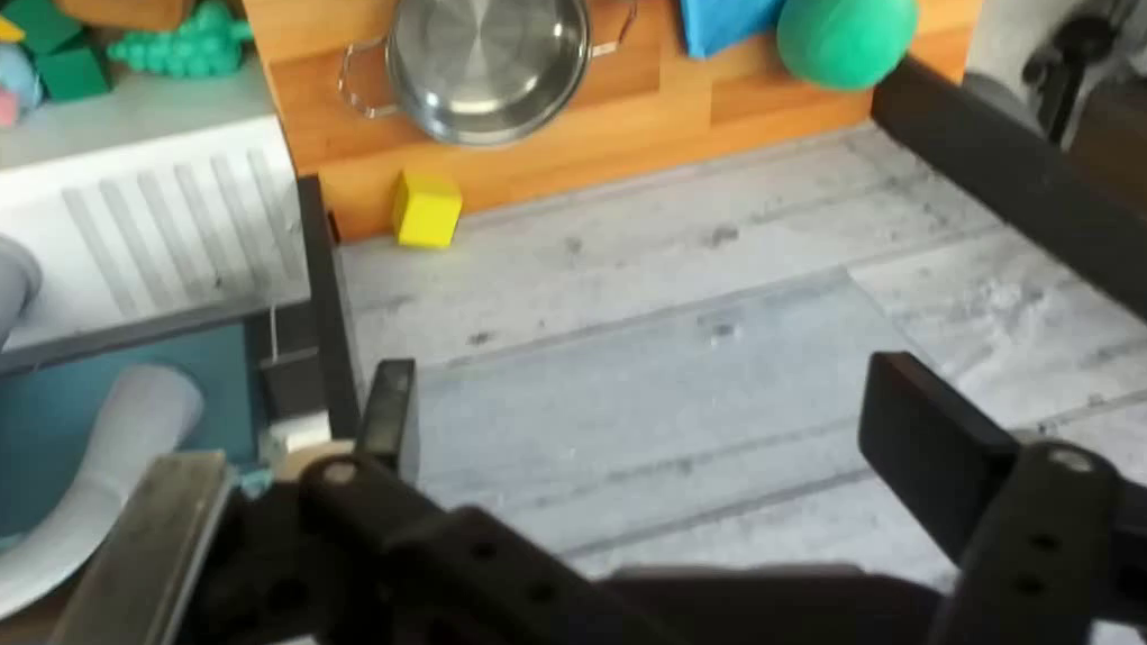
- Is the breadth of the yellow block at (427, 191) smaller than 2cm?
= nope
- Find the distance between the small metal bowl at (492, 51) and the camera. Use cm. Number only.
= 41.4
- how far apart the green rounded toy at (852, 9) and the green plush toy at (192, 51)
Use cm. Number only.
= 34.7
